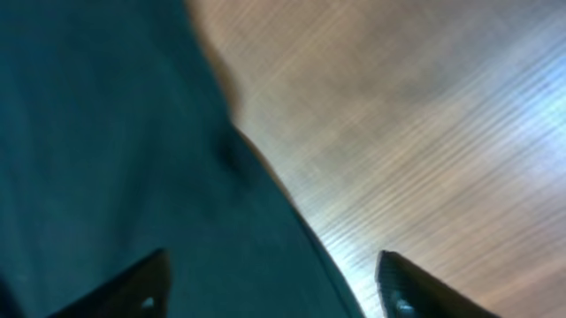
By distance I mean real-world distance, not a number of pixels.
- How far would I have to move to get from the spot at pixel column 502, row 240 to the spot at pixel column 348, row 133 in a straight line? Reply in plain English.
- Straight-line distance, the spot at pixel column 502, row 240 to the spot at pixel column 348, row 133: 4.5 inches.
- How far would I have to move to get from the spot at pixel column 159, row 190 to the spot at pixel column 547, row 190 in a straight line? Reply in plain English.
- Straight-line distance, the spot at pixel column 159, row 190 to the spot at pixel column 547, row 190: 9.7 inches.
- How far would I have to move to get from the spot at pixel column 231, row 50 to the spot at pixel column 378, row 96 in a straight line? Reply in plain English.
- Straight-line distance, the spot at pixel column 231, row 50 to the spot at pixel column 378, row 96: 3.6 inches.
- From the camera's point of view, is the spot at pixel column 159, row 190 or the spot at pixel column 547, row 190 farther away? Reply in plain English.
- Ranking the spot at pixel column 547, row 190 and the spot at pixel column 159, row 190 by depth, the farther comes out as the spot at pixel column 159, row 190.
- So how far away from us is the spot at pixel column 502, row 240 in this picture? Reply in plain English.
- From the viewpoint of this photo, the spot at pixel column 502, row 240 is 6.8 inches away.
